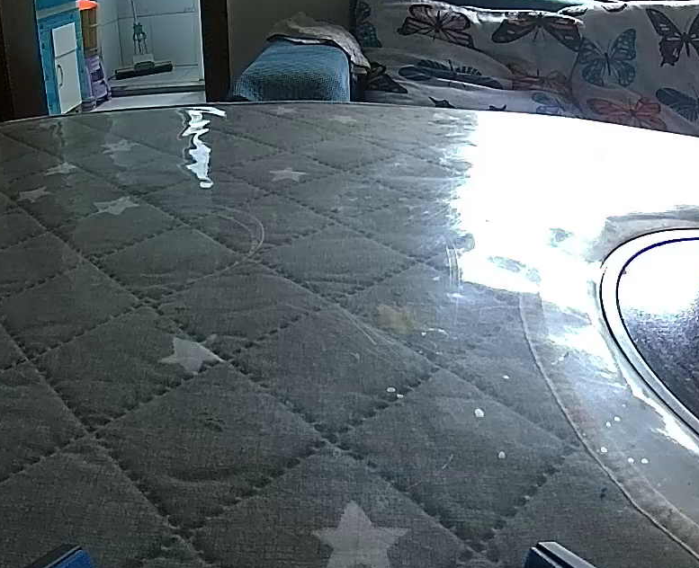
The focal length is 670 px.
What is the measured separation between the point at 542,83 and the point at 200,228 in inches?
63.61

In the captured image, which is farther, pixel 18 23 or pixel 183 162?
pixel 18 23

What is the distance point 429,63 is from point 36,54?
1.469m

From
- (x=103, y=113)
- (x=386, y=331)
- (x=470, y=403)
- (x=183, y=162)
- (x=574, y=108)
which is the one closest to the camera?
(x=470, y=403)

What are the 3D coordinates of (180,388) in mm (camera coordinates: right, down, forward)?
(-57, 35, 218)

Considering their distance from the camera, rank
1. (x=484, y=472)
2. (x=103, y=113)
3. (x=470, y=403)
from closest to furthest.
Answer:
(x=484, y=472) < (x=470, y=403) < (x=103, y=113)

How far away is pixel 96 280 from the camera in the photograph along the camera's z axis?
284 mm

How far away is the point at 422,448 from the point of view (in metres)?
0.196

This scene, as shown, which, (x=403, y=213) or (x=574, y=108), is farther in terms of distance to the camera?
(x=574, y=108)

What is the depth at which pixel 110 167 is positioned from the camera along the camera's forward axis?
422mm

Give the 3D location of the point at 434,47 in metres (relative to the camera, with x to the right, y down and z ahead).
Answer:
(0.231, -0.647, 1.733)

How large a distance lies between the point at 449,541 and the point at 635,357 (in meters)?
0.128

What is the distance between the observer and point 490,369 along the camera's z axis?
0.767 feet

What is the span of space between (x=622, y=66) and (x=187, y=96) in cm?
231.9

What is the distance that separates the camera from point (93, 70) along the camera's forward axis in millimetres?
3502

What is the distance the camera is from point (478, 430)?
0.204 metres

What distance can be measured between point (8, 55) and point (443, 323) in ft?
7.540

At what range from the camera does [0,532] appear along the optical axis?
159mm

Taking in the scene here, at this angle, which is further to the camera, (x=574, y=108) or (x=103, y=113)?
(x=574, y=108)

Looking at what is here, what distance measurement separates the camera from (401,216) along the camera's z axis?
1.144 feet

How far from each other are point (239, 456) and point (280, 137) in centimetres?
32.4

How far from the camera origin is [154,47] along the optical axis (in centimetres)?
410.2

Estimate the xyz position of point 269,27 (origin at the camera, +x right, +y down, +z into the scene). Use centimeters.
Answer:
(-23.5, -80.7, 197.6)
